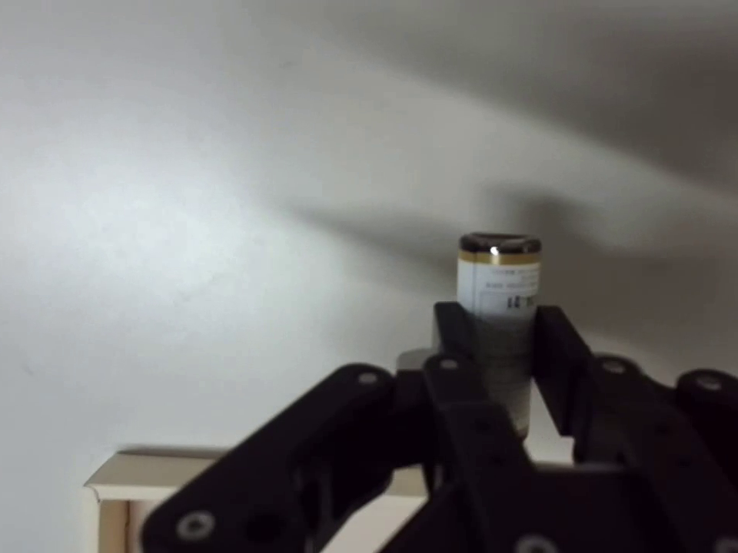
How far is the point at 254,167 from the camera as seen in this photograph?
0.753ft

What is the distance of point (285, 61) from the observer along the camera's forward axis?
22.2 centimetres

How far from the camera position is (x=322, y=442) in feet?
0.33

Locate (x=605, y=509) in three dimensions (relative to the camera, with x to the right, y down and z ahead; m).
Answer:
(0.037, 0.036, 0.085)

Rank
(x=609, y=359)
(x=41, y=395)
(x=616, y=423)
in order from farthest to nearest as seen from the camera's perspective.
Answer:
(x=41, y=395), (x=609, y=359), (x=616, y=423)

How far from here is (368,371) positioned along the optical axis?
0.12 meters

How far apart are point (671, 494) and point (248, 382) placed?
0.636 feet

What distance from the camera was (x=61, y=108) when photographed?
0.739 ft

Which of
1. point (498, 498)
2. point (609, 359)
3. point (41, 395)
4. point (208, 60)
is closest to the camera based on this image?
point (498, 498)

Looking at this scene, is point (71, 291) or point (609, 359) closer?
point (609, 359)

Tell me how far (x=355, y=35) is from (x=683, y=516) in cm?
19.9

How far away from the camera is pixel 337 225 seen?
23.4cm

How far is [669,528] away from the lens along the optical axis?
0.245 ft

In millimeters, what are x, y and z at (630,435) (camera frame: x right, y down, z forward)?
(44, 27, 94)

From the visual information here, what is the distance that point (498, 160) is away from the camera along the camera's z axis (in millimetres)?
229

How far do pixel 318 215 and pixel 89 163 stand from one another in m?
0.09

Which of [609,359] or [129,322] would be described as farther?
[129,322]

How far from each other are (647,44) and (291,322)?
0.604 feet

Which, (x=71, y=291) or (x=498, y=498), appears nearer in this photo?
(x=498, y=498)

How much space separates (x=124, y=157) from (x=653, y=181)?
0.21m

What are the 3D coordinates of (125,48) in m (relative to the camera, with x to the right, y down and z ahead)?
(-0.093, -0.087, 0.221)

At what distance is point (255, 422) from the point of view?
9.84 inches

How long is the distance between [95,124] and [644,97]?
21.9 cm
